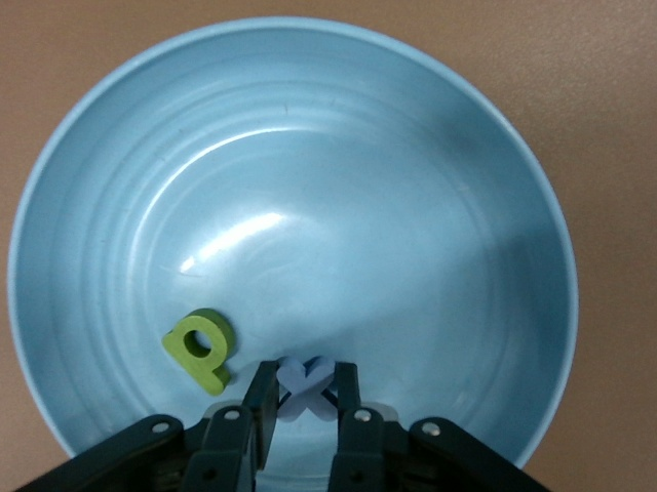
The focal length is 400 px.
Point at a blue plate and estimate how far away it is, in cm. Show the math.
Location: (308, 154)
Edges: (13, 231), (571, 246)
Apparent span = √((571 − 13)² + (246 − 231)²) = 558 px
True span ≈ 18.9 cm
Distance from the camera = focal length × true span ÷ apparent span = 400 × 18.9 ÷ 558 = 13.5 cm
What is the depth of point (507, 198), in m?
0.136
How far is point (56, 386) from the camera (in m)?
0.154
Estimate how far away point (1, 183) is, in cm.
16.5
